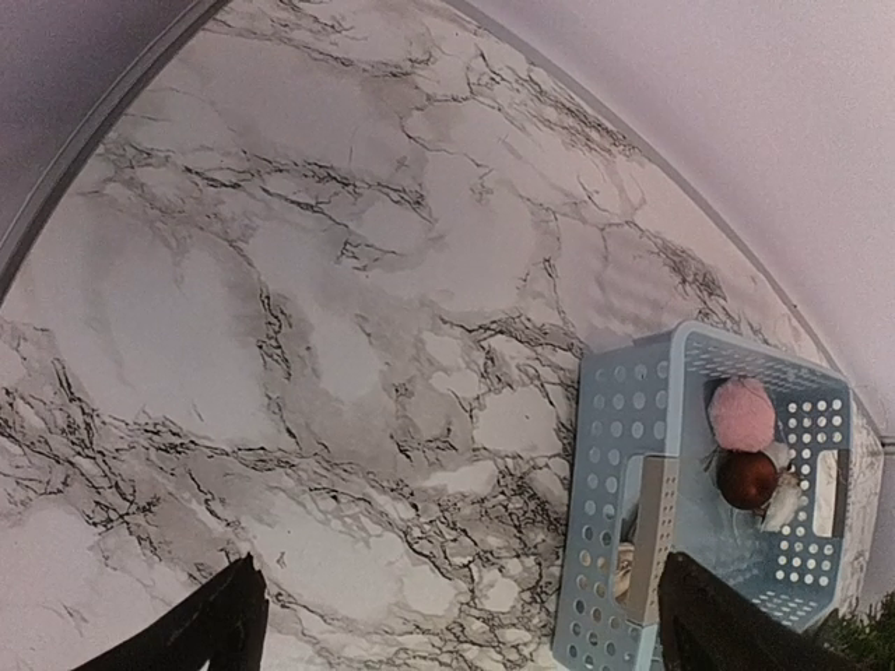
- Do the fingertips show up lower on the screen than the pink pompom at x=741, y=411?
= yes
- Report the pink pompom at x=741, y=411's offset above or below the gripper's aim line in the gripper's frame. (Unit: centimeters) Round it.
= down 8
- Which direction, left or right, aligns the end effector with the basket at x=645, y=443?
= right
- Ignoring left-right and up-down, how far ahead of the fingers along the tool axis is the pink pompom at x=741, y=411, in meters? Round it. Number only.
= 0.19
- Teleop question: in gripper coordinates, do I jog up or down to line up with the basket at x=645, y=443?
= down
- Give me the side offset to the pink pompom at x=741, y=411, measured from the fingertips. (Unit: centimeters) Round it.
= right 21
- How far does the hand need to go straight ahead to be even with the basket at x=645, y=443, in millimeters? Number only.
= 108
